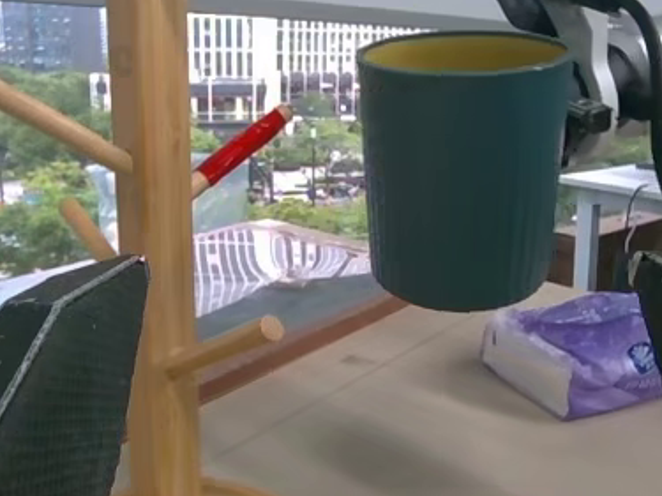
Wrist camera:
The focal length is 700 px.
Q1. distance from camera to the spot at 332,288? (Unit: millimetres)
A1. Its depth is about 675 mm.

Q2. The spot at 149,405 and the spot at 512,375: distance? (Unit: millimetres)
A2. Estimated: 289 mm.

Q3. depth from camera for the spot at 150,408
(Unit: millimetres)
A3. Estimated at 271 mm.

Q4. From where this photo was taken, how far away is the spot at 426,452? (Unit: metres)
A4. Its depth is about 0.417 m.

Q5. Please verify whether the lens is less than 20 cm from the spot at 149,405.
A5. nope

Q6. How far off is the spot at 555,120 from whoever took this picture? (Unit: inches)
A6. Approximately 10.6 in.

